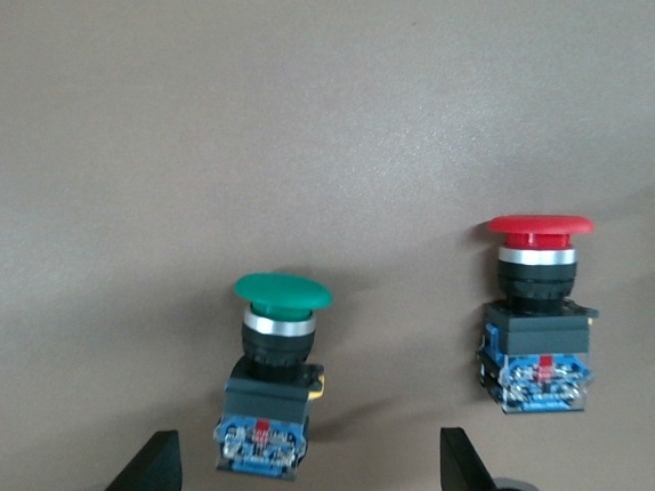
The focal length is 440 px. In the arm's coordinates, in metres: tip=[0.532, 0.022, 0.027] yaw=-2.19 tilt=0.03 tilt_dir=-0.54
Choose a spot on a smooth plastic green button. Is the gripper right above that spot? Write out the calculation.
Smooth plastic green button: pixel (282, 294)
Spot straight below the gripper: (312, 422)
Gap right in the picture ≈ -0.010 m
Gap up in the picture ≈ 0.052 m
Picture right, in the arm's axes = (cos(yaw), sin(yaw)) = (cos(-2.19), sin(-2.19)) = (-0.580, -0.814)
Picture up, in the arm's axes = (-sin(yaw), cos(yaw)) = (0.814, -0.580)
Move = gap right × picture right + gap up × picture up = -0.010 × (-0.580, -0.814) + 0.052 × (0.814, -0.580) = (0.048, -0.022) m
Target = tip + move = (0.532, 0.022) + (0.048, -0.022) = (0.580, 0.000) m
Distance to move = √(0.048² + (-0.022)²) = 0.053 m
Lined up (within 0.02 m)? 0.053 ≥ 0.02, so no
